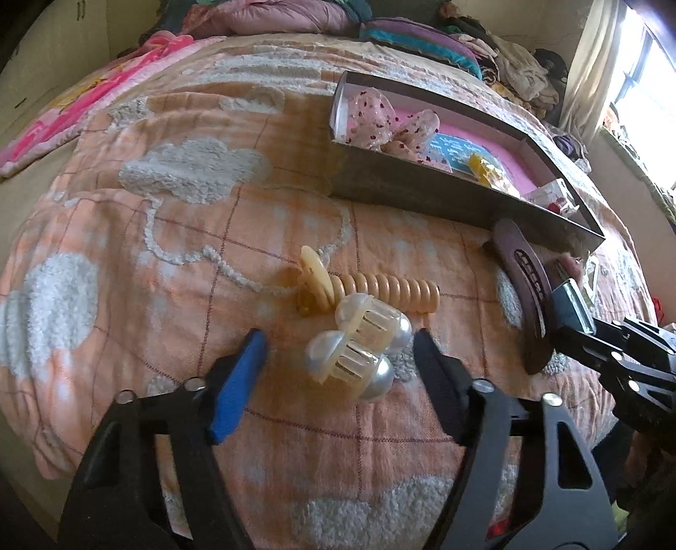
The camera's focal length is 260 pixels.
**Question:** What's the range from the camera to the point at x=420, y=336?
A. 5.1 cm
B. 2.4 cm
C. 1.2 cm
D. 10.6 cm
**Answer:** D. 10.6 cm

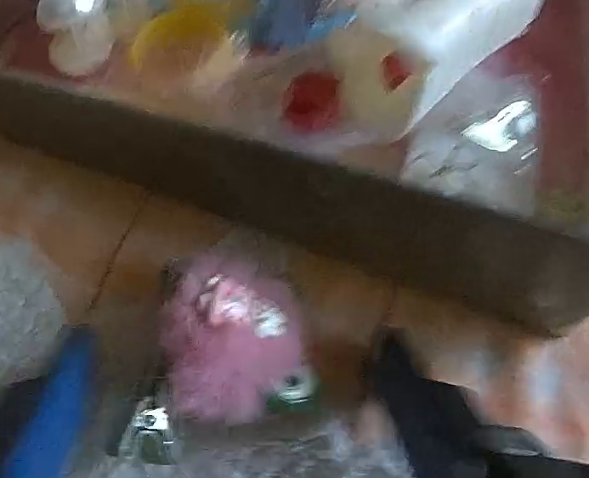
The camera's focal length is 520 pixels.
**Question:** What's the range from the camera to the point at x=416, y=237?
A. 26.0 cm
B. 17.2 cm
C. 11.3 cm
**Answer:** C. 11.3 cm

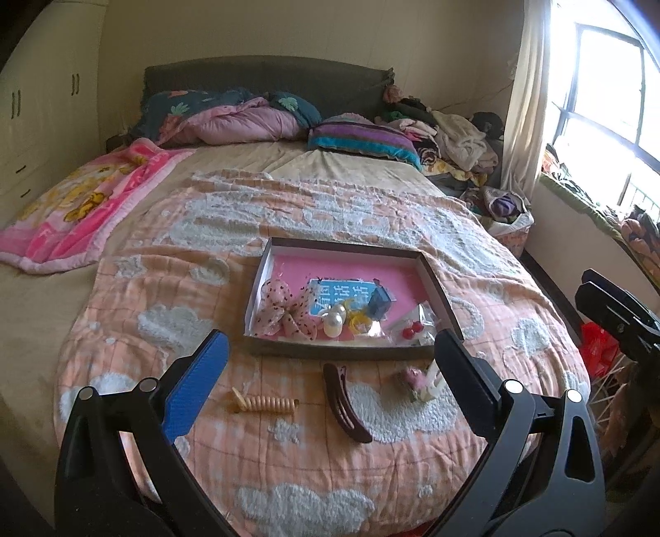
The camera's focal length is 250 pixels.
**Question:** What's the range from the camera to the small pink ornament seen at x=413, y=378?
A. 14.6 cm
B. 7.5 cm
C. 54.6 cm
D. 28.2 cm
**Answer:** D. 28.2 cm

